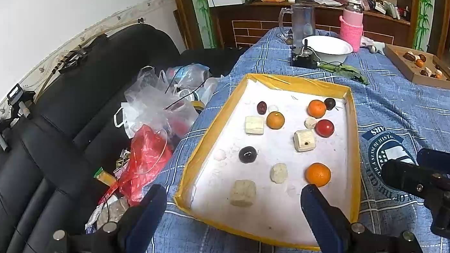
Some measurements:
### If this photo were flipped left-to-right, would the red fruit at <324, 127> appear to the right or left of the dark plum at <248, 154>?
Left.

### Towing the red fruit at <324, 127> and the pink flask at <352, 26> away from the lens together, is the pink flask at <352, 26> the trailing one?
No.

### What sign is the pink flask at <352, 26>'s horizontal offset from centre if rightward counts as positive, negative or positive?
Positive.

### So that the arms' paths don't cross, which object should the right-hand arm in the image handle, the pink flask at <352, 26> or the dark plum at <248, 154>?
The pink flask.

### If a depth cutoff kept only the closer of the pink flask at <352, 26> and the red fruit at <324, 127>, would the pink flask at <352, 26> be kept?
No.

### With a barrier placed midway between the pale chunk at <242, 193> and the red fruit at <324, 127>, which side of it in the image, right or left, would the arm reach to grab the pale chunk at <242, 193>?
Left.

